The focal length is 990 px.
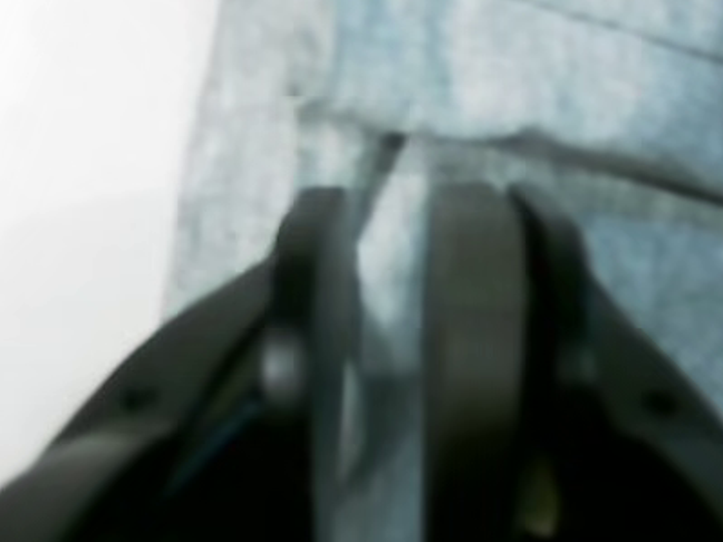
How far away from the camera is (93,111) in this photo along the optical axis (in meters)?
0.16

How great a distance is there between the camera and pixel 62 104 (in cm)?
16.1

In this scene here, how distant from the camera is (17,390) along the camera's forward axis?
16.9 centimetres

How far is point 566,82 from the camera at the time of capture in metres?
0.14

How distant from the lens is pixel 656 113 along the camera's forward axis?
0.14 m
